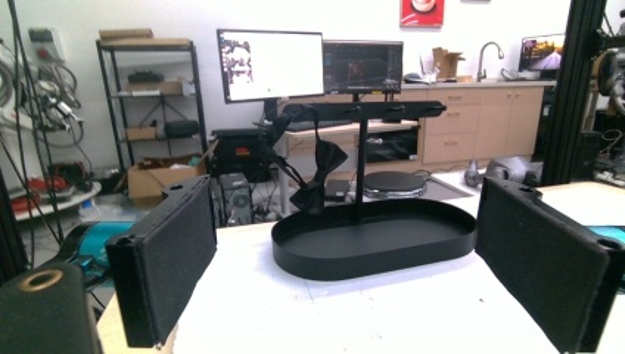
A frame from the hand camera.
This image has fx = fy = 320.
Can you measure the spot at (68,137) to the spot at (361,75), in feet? about 8.2 ft
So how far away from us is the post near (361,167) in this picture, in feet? about 1.6 ft
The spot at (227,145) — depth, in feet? about 9.1 ft
